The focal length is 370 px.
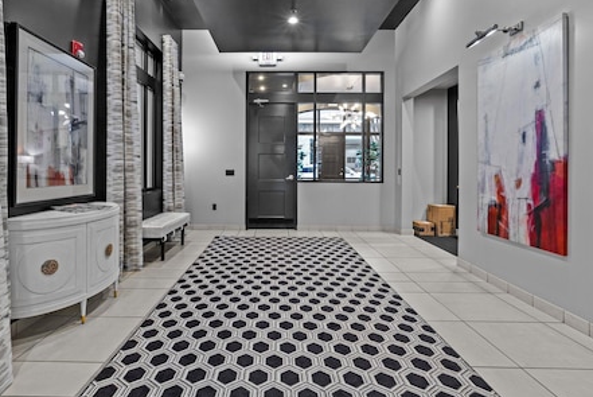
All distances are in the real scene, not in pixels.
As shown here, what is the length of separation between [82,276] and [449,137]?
6275 millimetres

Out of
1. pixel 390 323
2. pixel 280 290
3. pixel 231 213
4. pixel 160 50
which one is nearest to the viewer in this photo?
pixel 390 323

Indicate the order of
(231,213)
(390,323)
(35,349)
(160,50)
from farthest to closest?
1. (231,213)
2. (160,50)
3. (390,323)
4. (35,349)

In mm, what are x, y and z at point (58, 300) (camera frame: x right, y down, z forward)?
(-1624, 690, 2467)

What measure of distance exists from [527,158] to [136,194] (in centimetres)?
384

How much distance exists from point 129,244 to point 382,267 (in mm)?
2973

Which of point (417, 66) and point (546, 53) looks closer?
point (546, 53)

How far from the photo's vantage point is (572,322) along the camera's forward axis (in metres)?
2.99

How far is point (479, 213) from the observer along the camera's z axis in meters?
4.14

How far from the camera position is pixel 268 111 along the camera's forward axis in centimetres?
713

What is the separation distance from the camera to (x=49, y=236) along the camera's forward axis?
7.75 ft

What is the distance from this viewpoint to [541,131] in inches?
125

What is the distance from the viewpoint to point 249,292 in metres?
3.56

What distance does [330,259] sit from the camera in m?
4.98

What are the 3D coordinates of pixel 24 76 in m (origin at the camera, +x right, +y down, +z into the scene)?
(-1.97, -0.89, 2.49)

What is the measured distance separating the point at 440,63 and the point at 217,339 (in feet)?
14.7

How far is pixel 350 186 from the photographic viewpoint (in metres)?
7.29

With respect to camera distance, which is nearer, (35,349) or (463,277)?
(35,349)

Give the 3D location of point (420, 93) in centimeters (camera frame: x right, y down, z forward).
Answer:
(198, -172, 606)

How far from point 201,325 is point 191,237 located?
12.2 feet

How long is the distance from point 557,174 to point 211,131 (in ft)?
18.3

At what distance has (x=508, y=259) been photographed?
3734mm

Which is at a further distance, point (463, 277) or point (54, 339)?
point (463, 277)
